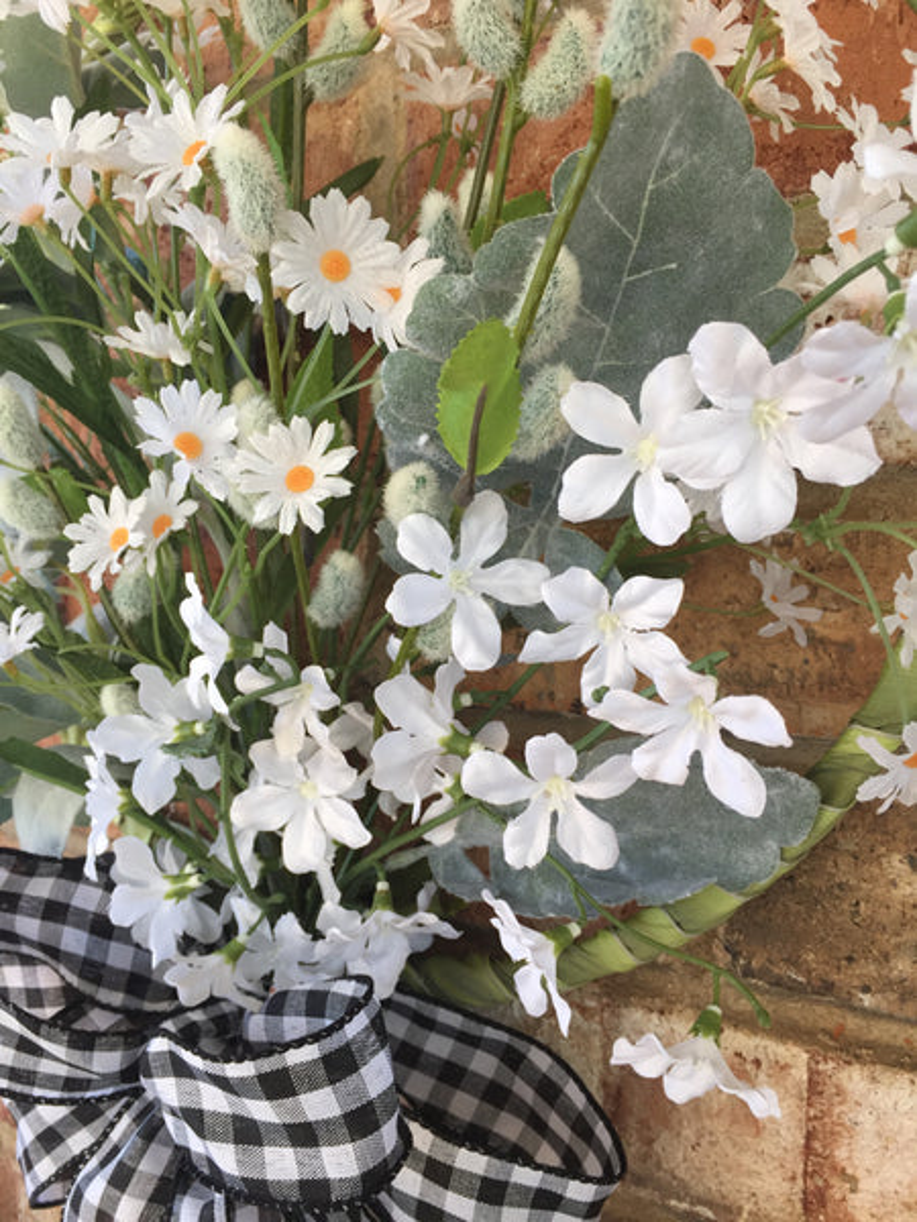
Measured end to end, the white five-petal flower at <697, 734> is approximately 41 millimeters.
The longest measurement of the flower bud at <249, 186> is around 31 millimeters.
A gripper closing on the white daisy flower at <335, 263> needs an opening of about 32 millimeters.
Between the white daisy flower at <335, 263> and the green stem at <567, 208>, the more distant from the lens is the white daisy flower.
